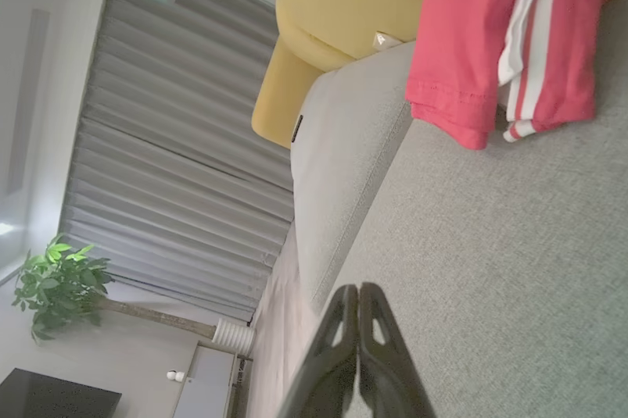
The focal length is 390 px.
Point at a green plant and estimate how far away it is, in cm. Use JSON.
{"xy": [62, 278], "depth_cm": 304.4}
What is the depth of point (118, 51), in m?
3.23
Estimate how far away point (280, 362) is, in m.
2.37
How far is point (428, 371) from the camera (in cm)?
22.1
